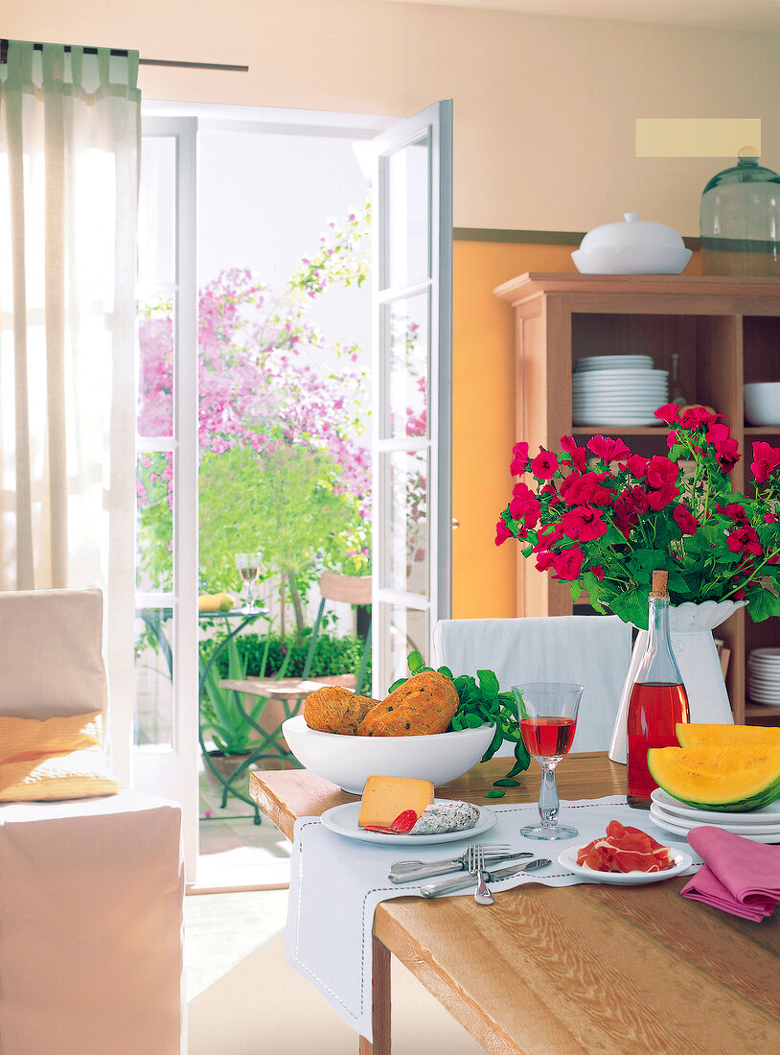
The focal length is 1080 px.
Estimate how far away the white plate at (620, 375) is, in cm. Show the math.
Opposite edges: (573, 372), (669, 375)
Physical span ≈ 29.6 cm
Span in the image = √((669 - 573)² + (375 - 372)²) = 96 px
Depth = focal length × physical span / span in the image = 1080 × 29.6 / 96 = 333.0 cm
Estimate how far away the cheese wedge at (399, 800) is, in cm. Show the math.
Opposite edges: (361, 801), (433, 801)
Physical span ≈ 8.0 cm
Span in the image = 433 - 361 = 72 px
Depth = focal length × physical span / span in the image = 1080 × 8.0 / 72 = 120.0 cm
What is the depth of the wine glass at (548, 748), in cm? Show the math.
Opposite edges: (547, 682), (547, 839)
Physical span ≈ 18.1 cm
Span in the image = 839 - 682 = 157 px
Depth = focal length × physical span / span in the image = 1080 × 18.1 / 157 = 124.5 cm
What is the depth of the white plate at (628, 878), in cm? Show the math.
Opposite edges: (557, 862), (692, 864)
Physical span ≈ 13.3 cm
Span in the image = √((692 - 557)² + (864 - 862)²) = 135 px
Depth = focal length × physical span / span in the image = 1080 × 13.3 / 135 = 106.4 cm
